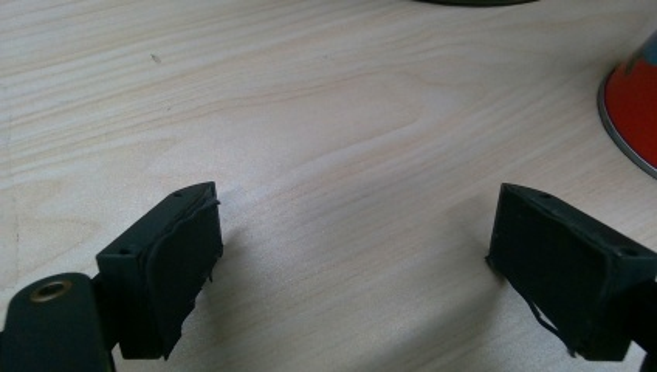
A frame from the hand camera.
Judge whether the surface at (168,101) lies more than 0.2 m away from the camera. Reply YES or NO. NO
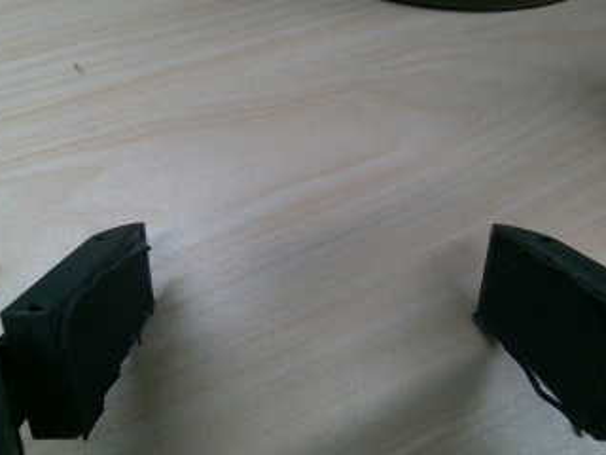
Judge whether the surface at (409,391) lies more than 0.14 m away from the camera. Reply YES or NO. NO
